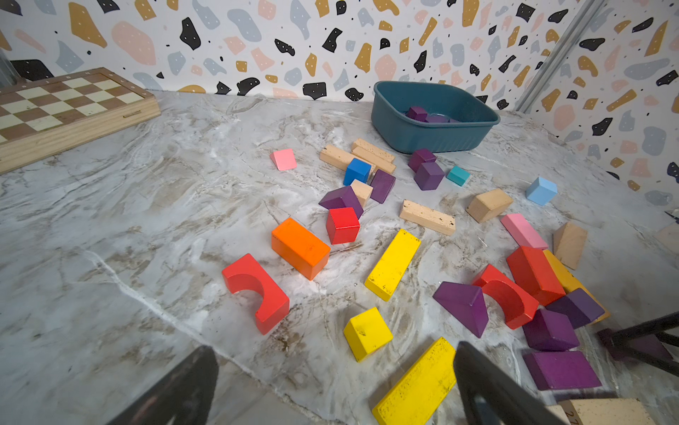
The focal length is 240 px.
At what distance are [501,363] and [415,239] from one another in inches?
5.37

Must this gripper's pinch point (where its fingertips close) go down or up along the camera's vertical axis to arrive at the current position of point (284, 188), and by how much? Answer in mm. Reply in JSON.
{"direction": "up", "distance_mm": 89}

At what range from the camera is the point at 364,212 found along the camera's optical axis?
0.322 meters

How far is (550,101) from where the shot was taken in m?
0.702

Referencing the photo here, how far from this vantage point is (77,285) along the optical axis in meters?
0.201

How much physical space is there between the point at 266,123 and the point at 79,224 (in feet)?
0.898

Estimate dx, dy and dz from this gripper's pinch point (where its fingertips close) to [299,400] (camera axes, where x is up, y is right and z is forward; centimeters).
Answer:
(-7.8, -2.8, 8.5)

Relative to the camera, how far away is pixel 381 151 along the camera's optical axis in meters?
0.398

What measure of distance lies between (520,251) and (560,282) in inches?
2.23

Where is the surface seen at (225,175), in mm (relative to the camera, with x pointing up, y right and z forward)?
(54, -146, 315)

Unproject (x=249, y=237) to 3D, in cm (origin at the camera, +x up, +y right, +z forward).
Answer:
(-1.9, -9.5, 26.2)

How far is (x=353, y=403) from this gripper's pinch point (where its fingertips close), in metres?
0.124

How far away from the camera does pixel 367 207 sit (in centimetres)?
32.8

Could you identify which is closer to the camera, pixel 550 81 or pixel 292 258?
pixel 292 258

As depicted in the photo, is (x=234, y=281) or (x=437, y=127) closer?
(x=234, y=281)

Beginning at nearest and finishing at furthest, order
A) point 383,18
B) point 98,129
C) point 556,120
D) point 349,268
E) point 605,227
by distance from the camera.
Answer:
point 349,268
point 98,129
point 605,227
point 383,18
point 556,120

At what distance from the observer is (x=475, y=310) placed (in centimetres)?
23.3

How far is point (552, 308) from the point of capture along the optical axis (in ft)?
0.893

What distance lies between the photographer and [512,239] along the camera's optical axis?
345 millimetres

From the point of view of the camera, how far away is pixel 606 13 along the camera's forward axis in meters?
0.585

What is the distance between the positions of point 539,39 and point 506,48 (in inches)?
3.82

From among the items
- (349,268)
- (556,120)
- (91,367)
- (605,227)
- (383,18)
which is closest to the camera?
(91,367)

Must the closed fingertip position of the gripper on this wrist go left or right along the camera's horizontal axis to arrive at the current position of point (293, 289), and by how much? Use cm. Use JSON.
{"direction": "left", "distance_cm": 4.1}

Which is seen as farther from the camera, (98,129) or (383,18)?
(383,18)

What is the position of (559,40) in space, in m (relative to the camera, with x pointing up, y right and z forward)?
(0.456, 0.610, 0.648)

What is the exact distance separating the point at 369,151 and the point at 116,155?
1.132 ft
